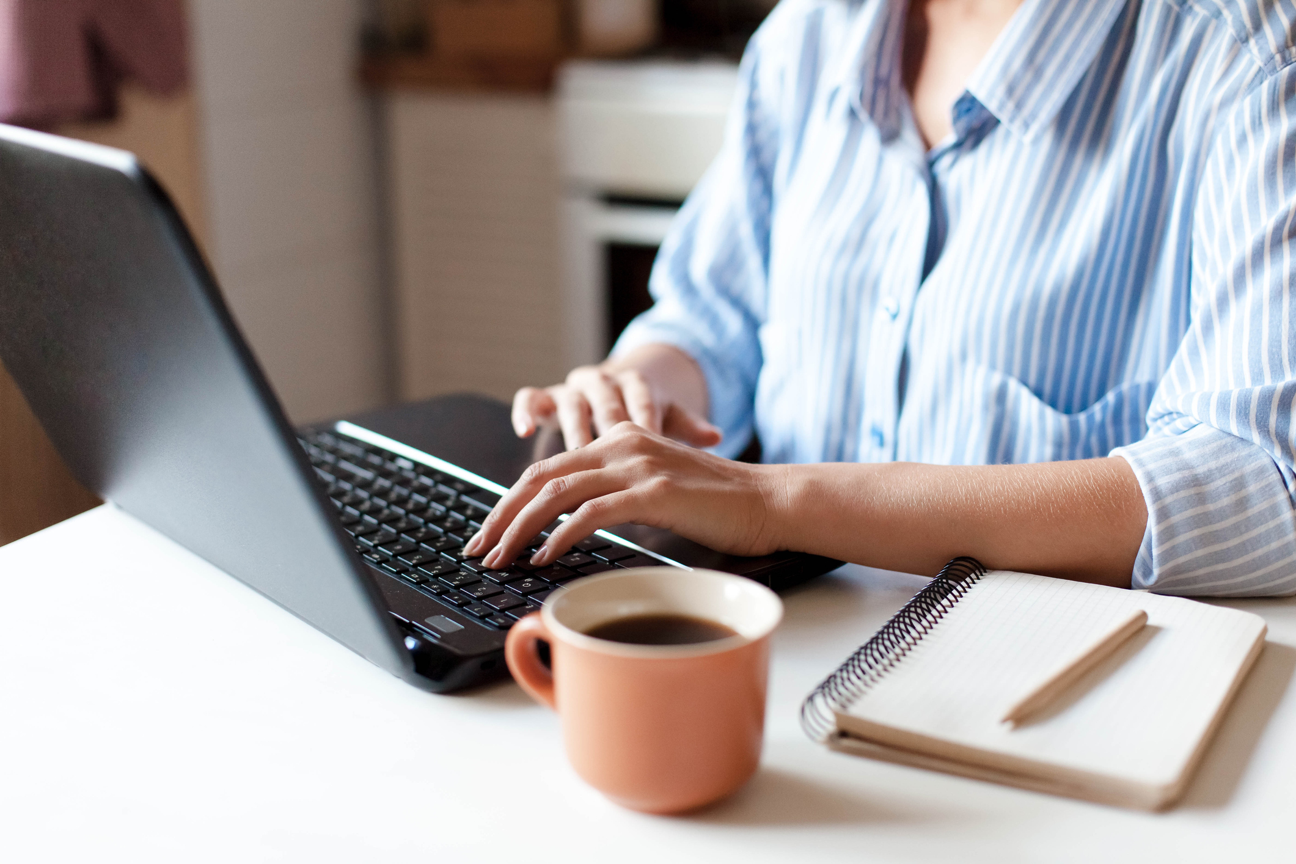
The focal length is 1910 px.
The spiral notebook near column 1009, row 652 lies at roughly 90.6 centimeters from the camera.
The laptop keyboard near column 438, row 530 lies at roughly 104.6 centimeters from the camera.
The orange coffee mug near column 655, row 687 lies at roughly 79.6 centimeters from the camera.
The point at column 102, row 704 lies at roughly 91.2 centimeters from the camera.
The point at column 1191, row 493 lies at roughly 102.8 centimeters from the camera.
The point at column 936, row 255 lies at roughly 128.9 centimeters from the camera.
